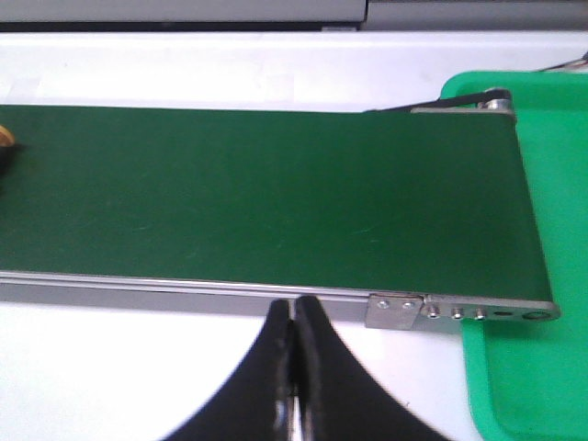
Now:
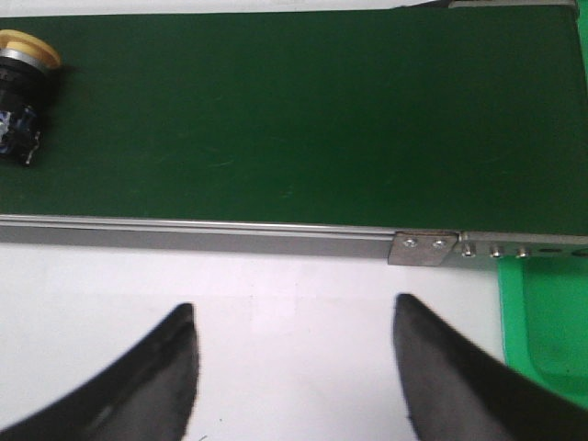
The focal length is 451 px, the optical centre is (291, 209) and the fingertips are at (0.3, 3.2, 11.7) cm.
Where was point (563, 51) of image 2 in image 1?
[505, 149]
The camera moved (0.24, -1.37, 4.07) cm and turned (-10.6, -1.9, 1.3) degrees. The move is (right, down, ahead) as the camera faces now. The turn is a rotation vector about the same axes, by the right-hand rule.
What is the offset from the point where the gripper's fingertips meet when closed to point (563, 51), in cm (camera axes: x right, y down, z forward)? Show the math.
In image 1: (505, 149)
Lens distortion: small
With the camera's turn undone = (505, 149) rotated by (10.6, 1.9, -1.3) degrees = (531, 54)
Parallax in x = 531 − 563 = -32 px
Pixels from centre = 531 − 291 = 240 px
Depth = (focal length × move right − pixels from centre × move ahead) ÷ parallax = (451 × 0.24 − 240 × 4.07) ÷ (-32) = (108.24 − 976.8) ÷ (-32) = -868.56 ÷ (-32) = 27.1 cm
Right of the camera ≈ 16.1 cm
Down from the camera ≈ -9.4 cm
Offset = (right, down, depth) − fingertips = (16.1, -9.4, 27.1) − (0.3, 3.2, 11.7) = (15.8, -12.6, 15.4) cm
Is that point where the fingertips would close? no
